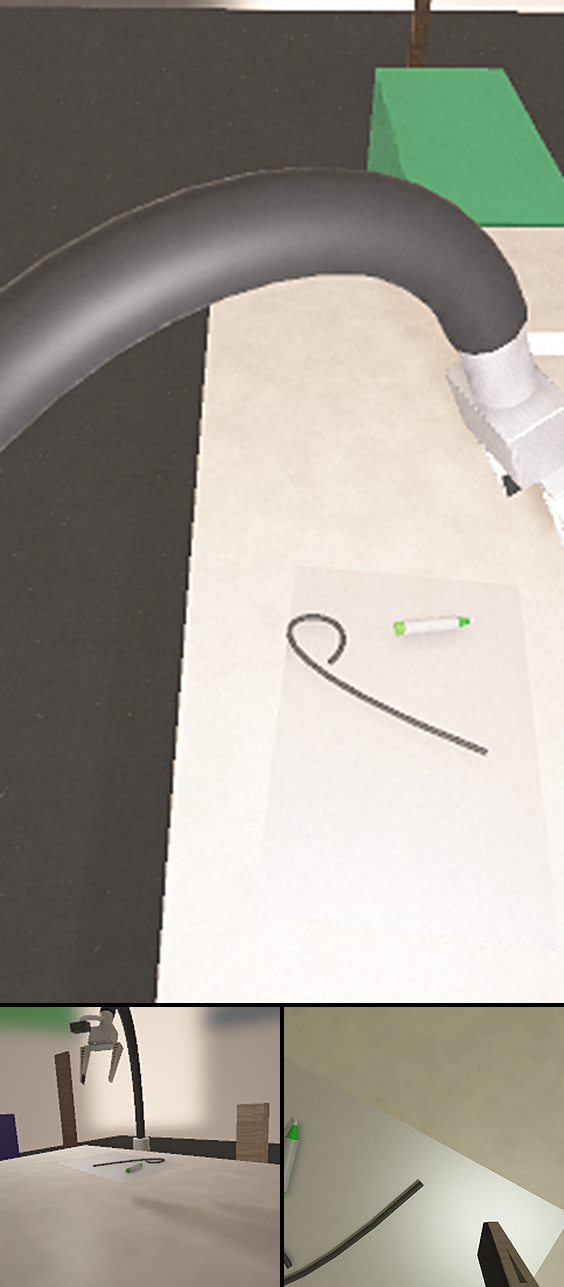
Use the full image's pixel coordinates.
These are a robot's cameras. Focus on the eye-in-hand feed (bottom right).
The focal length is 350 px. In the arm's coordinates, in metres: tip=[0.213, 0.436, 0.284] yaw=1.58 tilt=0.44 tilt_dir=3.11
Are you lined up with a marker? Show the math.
Marker: at (286, 1163)
Going straight down, the gripper lands at: (377, 1154)
Error right in the image ≈ -0.099 m
Error up in the image ≈ -0.008 m
Image right, in the arm's axes = (cos(yaw), sin(yaw)) = (cos(1.58), sin(1.58)) = (-0.009, 1.000)
Image up, in the arm's axes = (-sin(yaw), cos(yaw)) = (-1.000, -0.009)
Move = error right × image right + error up × image up = -0.099 × (-0.009, 1.000) + (-0.008) × (-1.000, -0.009) = (0.009, -0.099) m
Goal = tip + move = (0.213, 0.436) + (0.009, -0.099) = (0.222, 0.337) m
Distance to move = √(0.009² + (-0.099)²) = 0.099 m
Lined up (within 0.02 m)? 0.099 ≥ 0.02, so no
